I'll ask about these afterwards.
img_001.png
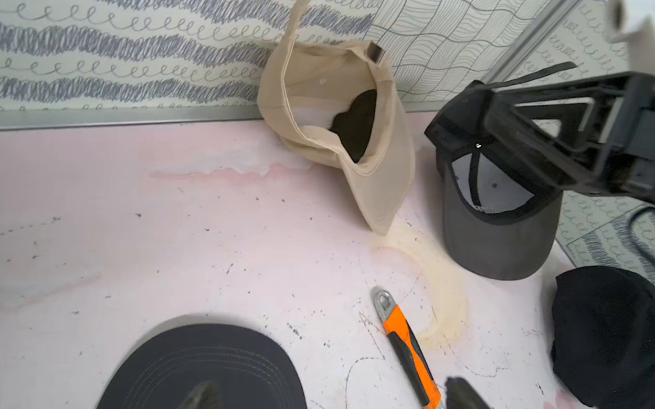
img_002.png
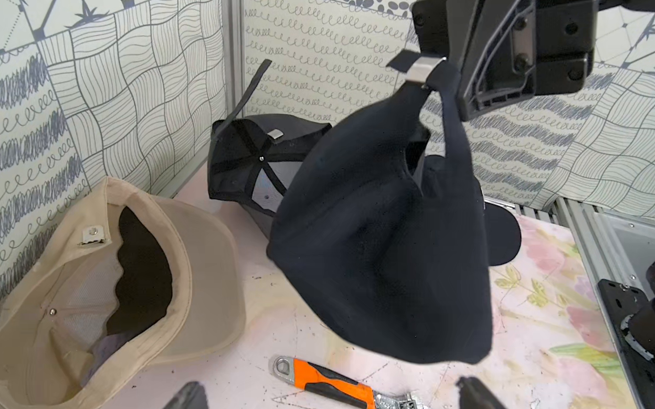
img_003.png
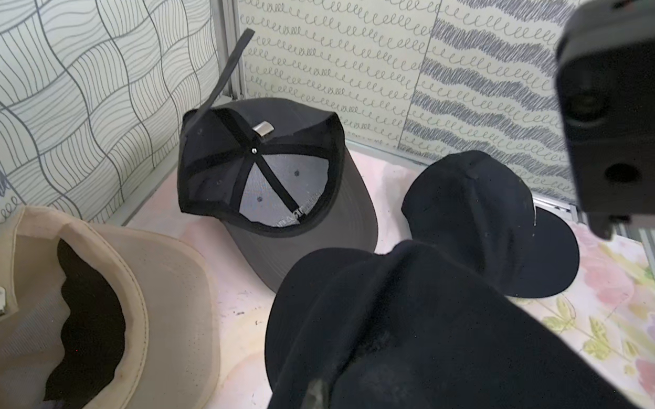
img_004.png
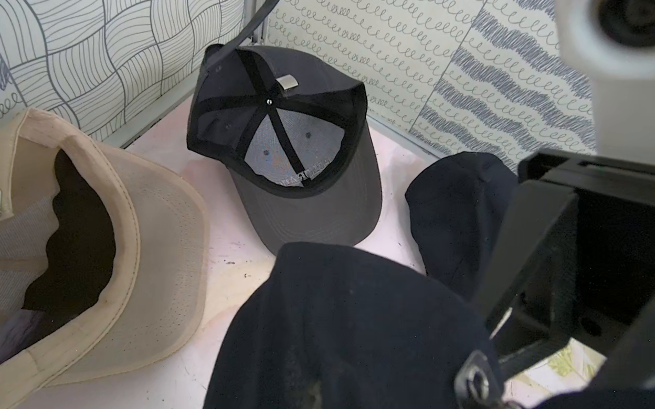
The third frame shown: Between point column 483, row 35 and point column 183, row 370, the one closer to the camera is point column 183, row 370.
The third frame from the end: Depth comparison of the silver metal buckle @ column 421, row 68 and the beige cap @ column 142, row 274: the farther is the beige cap.
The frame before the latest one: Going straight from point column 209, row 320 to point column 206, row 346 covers 1 inch.
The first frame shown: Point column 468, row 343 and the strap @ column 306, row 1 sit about 16 inches from each other.
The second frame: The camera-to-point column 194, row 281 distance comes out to 17 inches.
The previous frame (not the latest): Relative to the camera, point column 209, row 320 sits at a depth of 15 inches.
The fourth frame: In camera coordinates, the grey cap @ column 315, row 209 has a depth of 17 inches.
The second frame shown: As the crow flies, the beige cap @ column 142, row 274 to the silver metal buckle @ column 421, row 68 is 16 inches.
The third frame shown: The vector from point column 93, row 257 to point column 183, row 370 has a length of 5 inches.
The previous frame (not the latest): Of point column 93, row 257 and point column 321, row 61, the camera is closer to point column 93, row 257.
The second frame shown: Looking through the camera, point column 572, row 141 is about 26 inches away.
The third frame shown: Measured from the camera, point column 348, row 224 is 17 inches away.
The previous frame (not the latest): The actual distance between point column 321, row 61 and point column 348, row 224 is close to 12 inches.
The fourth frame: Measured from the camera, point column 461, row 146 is 25 inches away.
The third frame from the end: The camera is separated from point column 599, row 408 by 17 inches.
